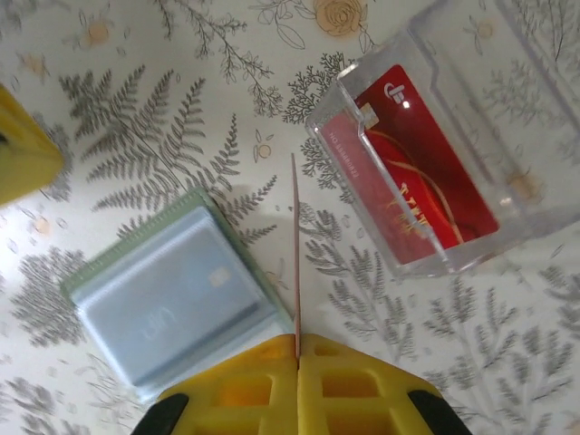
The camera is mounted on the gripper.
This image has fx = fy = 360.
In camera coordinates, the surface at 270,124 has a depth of 204mm.
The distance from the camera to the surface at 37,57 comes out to 215mm.
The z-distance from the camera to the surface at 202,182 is 207mm.
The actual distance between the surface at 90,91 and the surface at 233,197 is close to 110mm.
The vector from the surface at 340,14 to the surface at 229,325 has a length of 186mm.
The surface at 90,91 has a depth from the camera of 212mm.
